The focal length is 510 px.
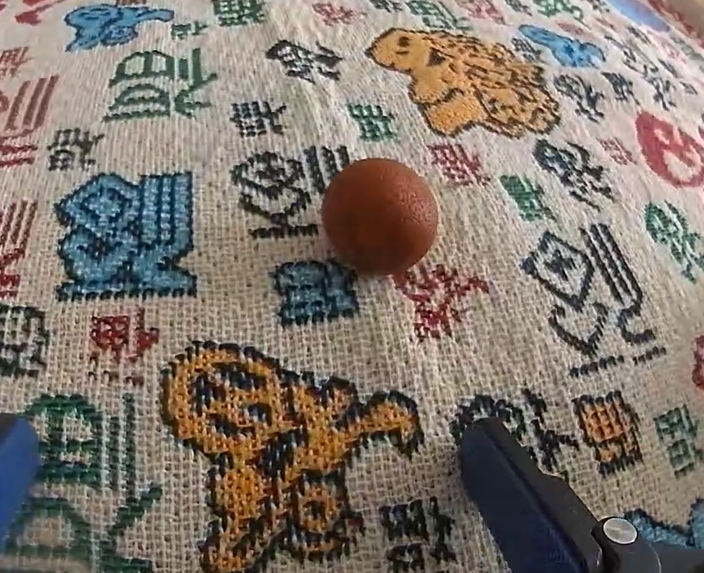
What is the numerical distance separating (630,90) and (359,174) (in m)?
0.217

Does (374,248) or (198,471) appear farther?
(374,248)

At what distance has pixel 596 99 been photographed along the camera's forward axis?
235mm

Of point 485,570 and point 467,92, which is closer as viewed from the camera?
point 485,570

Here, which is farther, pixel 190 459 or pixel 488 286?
pixel 488 286

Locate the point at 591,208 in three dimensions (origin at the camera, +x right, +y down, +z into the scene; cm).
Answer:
(9.5, -2.9, 18.1)

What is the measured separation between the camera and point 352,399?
0.121m

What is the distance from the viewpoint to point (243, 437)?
0.366ft

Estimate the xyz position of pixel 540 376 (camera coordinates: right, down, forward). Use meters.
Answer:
(0.054, 0.025, 0.134)

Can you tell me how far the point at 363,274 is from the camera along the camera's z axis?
0.143 metres

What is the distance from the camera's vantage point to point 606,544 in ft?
0.227

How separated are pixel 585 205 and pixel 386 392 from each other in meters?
0.116

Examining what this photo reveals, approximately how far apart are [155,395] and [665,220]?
205 millimetres

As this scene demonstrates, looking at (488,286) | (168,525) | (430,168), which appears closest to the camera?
(168,525)

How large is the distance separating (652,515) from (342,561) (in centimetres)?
8.9

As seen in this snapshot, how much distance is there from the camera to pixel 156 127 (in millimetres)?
168

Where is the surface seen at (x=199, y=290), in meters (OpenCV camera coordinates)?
(-0.041, 0.001, 0.131)

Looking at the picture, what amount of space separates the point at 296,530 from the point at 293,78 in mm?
167

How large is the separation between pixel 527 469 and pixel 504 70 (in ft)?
0.667

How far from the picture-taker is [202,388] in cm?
11.6

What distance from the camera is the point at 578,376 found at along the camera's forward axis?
136 millimetres

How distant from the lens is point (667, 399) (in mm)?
137

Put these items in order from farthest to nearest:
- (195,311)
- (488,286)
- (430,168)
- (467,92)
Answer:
(467,92) → (430,168) → (488,286) → (195,311)
